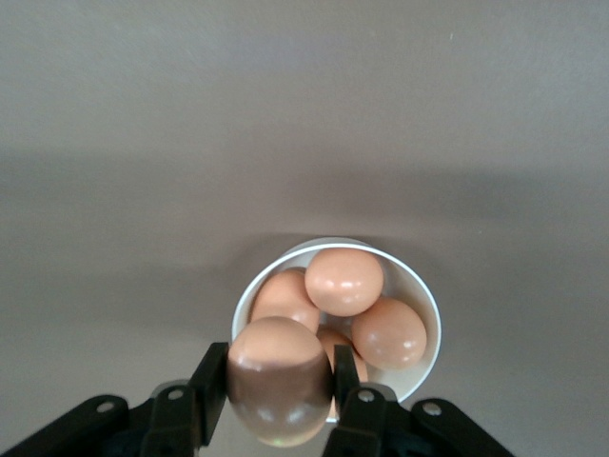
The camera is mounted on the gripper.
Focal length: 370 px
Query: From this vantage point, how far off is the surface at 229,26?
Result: 20.4 centimeters or so.
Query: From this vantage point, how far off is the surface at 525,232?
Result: 23.9 centimeters or so.
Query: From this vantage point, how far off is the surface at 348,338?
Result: 24.5 centimeters or so.
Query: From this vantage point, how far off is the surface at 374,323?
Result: 21.7 centimeters or so.
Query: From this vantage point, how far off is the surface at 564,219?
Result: 23.6 centimeters or so.
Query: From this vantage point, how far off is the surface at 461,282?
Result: 25.0 centimeters or so.
